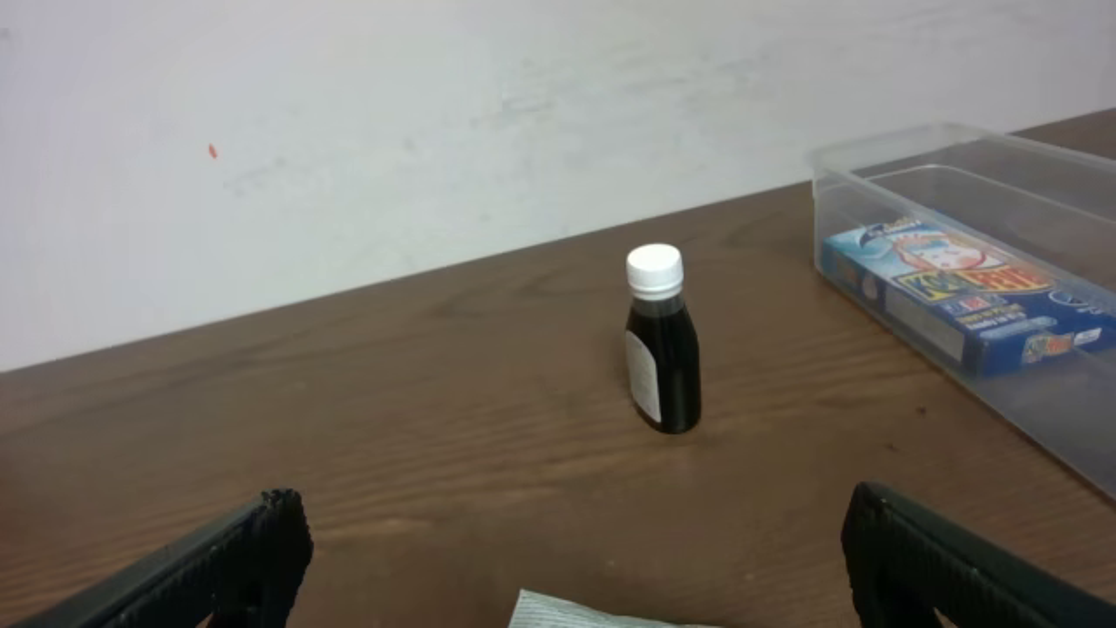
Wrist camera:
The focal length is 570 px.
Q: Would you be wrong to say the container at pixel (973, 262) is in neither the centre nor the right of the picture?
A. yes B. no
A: A
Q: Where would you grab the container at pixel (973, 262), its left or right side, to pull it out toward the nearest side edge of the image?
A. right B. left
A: A
